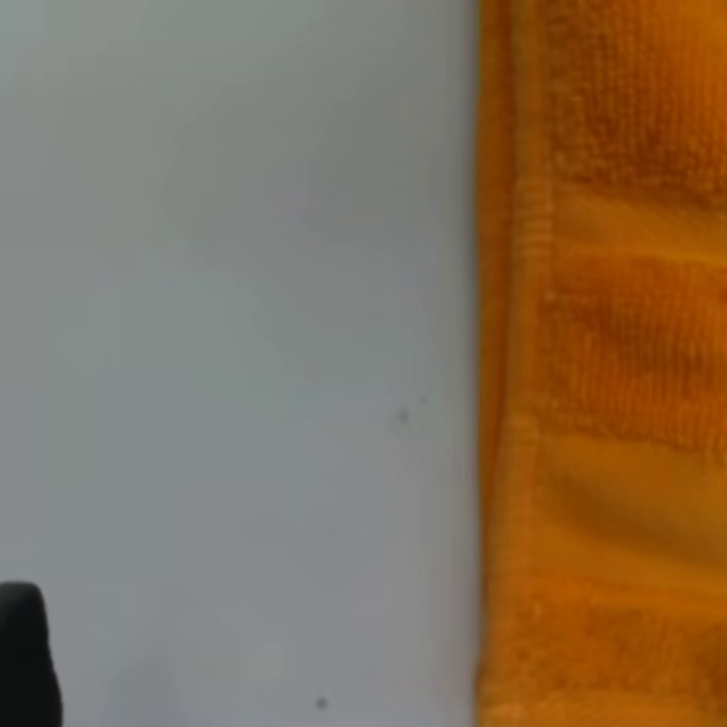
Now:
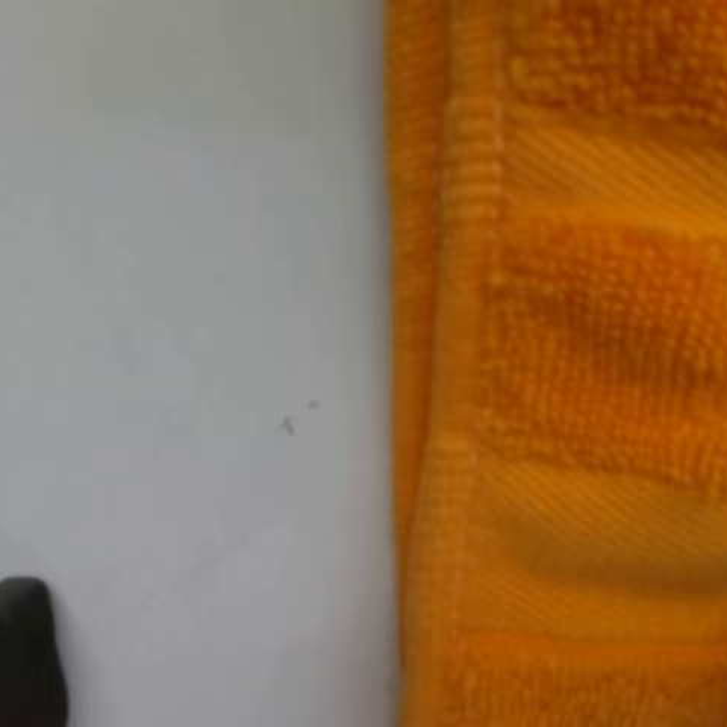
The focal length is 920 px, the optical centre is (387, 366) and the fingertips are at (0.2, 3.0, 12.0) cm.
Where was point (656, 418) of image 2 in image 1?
[665, 397]
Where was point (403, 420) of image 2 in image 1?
[485, 408]
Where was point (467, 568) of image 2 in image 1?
[533, 520]
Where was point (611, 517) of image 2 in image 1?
[636, 477]
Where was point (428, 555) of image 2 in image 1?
[503, 510]
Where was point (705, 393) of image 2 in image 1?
[697, 376]
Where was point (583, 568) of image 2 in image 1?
[619, 520]
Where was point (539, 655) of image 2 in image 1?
[588, 592]
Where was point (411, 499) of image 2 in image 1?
[491, 469]
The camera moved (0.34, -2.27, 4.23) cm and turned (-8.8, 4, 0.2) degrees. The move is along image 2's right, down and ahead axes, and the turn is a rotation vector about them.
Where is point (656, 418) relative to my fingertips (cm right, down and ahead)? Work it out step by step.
Match in image 1: (665, 397)
Lens distortion: small
Corrected for the turn = (665, 397) rotated by (8.8, -4, -0.2) degrees = (598, 255)
Parallax in y = 255 - 418 = -163 px
Pixels from centre = 255 - 366 = -111 px
Depth = (focal length × move down - pixels from centre × move ahead) / parallax = (920 × (-2.27) - (-111) × 4.23) / (-163) = (-2088.4 - (-469.53)) / (-163) = -1618.87 / (-163) = 9.9 cm
Right of the camera = (x - centre x) × depth / focal length = (656 - 387) × 9.9 / 920 = 2.9 cm
Down from the camera = (y - centre y) × depth / focal length = (418 - 366) × 9.9 / 920 = 0.6 cm
From the fingertips = (right, down, depth) - fingertips = (2.9, 0.6, 9.9) - (0.2, 3.0, 12.0) = (2.7, -2.4, -2.1) cm
Would the fingertips close on that exact spot? no
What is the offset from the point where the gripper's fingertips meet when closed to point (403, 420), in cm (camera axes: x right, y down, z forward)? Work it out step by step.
Match in image 1: (485, 408)
Lens distortion: small
Corrected for the turn = (485, 408) rotated by (8.8, -4, -0.2) degrees = (421, 266)
Parallax in y = 266 - 420 = -154 px
Pixels from centre = 266 - 366 = -100 px
Depth = (focal length × move down - pixels from centre × move ahead) / parallax = (920 × (-2.27) - (-100) × 4.23) / (-154) = (-2088.4 - (-423)) / (-154) = -1665.4 / (-154) = 10.8 cm
Right of the camera = (x - centre x) × depth / focal length = (403 - 387) × 10.8 / 920 = 0.2 cm
Down from the camera = (y - centre y) × depth / focal length = (420 - 366) × 10.8 / 920 = 0.6 cm
From the fingertips = (right, down, depth) - fingertips = (0.2, 0.6, 10.8) - (0.2, 3.0, 12.0) = (0.0, -2.4, -1.2) cm
Would the fingertips close on that exact spot? no
